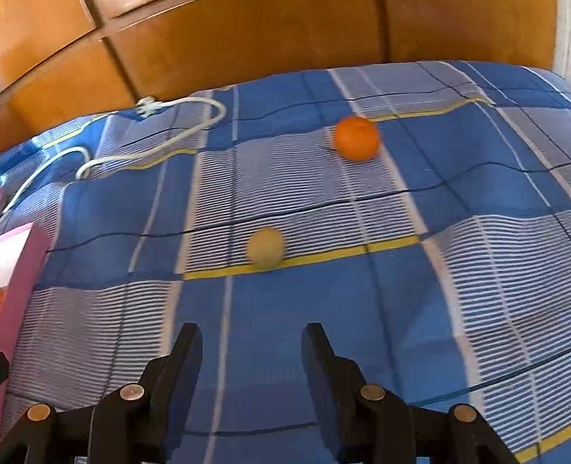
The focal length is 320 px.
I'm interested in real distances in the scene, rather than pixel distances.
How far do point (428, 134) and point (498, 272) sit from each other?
0.159 metres

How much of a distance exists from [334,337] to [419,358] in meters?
0.049

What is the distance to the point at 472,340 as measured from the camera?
0.143 meters

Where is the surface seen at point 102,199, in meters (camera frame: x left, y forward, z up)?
(0.191, 0.296, 0.036)

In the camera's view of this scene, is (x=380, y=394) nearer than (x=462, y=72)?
Yes

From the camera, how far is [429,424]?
0.069m

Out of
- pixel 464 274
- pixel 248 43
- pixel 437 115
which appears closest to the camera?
pixel 464 274

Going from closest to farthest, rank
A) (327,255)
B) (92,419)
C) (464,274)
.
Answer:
(92,419) < (464,274) < (327,255)

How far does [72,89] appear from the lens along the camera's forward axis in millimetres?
395

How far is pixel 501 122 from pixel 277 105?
0.254m

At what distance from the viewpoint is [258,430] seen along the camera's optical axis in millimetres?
138

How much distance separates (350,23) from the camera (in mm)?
380

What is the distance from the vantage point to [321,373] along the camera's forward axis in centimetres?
9.0

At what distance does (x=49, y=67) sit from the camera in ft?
1.171

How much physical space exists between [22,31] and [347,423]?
1.974ft

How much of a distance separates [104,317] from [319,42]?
0.431m

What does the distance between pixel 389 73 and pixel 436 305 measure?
1.083 feet

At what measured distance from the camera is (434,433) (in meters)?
0.066

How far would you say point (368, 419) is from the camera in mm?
71

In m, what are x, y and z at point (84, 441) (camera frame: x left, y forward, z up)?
(0.048, 0.054, -0.052)

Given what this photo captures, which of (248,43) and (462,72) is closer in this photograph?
(462,72)

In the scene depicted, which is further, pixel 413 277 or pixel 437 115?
pixel 437 115

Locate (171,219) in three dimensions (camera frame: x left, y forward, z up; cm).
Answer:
(9.8, 26.4, 1.2)
